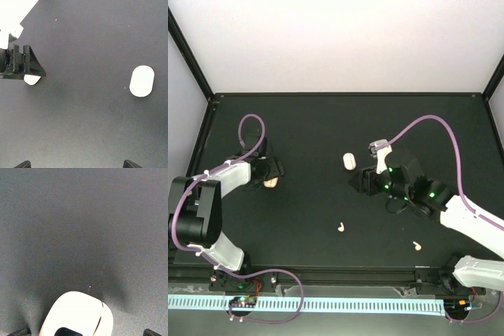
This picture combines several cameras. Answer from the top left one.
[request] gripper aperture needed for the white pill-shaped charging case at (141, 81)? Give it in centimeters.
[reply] 4.1
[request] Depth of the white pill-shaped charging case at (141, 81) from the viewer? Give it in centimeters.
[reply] 29.5
